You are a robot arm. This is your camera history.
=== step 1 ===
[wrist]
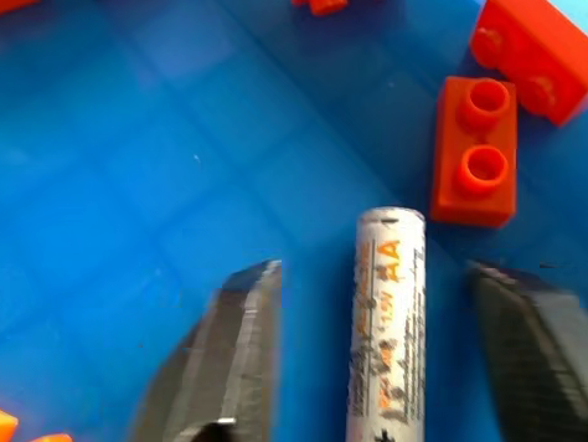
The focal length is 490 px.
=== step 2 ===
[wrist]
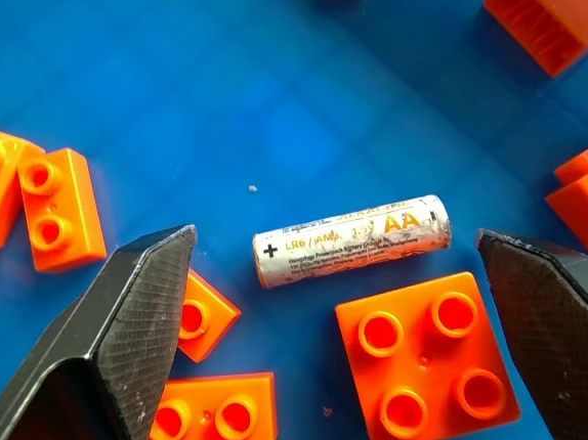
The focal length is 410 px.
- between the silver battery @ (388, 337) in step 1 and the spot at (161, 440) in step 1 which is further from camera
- The silver battery @ (388, 337) in step 1
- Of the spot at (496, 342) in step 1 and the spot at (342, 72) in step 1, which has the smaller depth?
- The spot at (496, 342) in step 1
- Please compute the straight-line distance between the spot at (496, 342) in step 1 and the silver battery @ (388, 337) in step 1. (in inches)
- ~0.8 in
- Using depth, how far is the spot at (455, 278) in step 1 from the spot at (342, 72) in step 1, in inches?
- ~2.5 in
